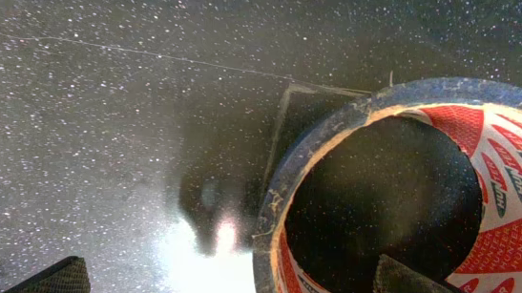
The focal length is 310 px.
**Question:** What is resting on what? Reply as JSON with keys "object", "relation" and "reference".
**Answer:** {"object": "roll of tape", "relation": "on", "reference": "dark speckled surface"}

**Question:** How far across, left or right, is the blue tape roll at (300, 169) from the jaws in inches?
**Answer:** Right: 0.7 inches.

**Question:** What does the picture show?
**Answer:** A roll with a dark blue outer edge and a red-and-white printed inside lies on a dark, speckled, shiny surface, with dark gripper tips at the bottom edge.

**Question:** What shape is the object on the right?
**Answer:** It is ring-shaped, with a round hole in the middle.

